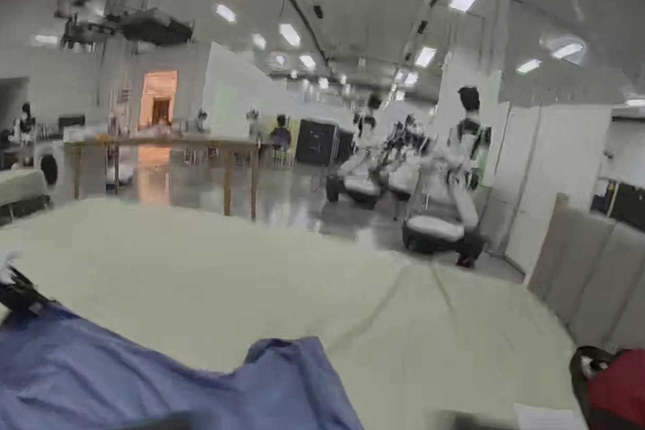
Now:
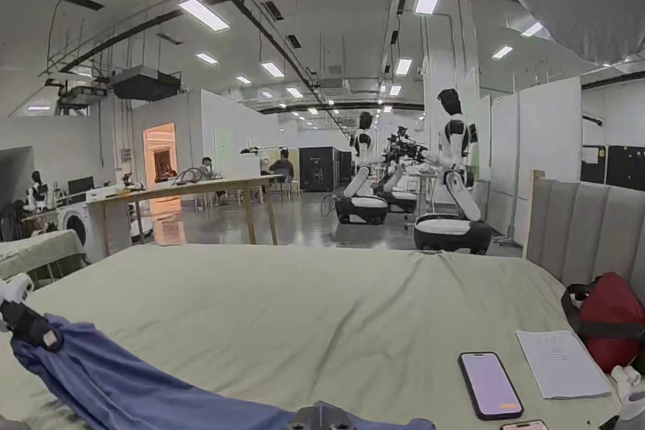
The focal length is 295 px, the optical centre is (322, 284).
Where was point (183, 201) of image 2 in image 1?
[172, 153]
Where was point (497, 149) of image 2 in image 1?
[506, 157]
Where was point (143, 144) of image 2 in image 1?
[142, 88]
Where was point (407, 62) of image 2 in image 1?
[429, 54]
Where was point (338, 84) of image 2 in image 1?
[355, 62]
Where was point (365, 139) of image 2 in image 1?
[370, 121]
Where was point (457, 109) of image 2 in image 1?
[475, 109]
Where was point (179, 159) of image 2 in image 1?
[177, 109]
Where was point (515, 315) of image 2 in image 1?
[515, 375]
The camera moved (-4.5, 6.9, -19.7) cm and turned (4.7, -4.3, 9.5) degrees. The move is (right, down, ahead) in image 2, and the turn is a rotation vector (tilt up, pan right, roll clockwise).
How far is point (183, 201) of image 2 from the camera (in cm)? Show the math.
Match in image 1: (172, 153)
Lens distortion: too large to triangulate
Depth ≈ 700.9 cm
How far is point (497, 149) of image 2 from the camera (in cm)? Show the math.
Match in image 1: (506, 157)
Lens distortion: too large to triangulate
Depth ≈ 314.2 cm
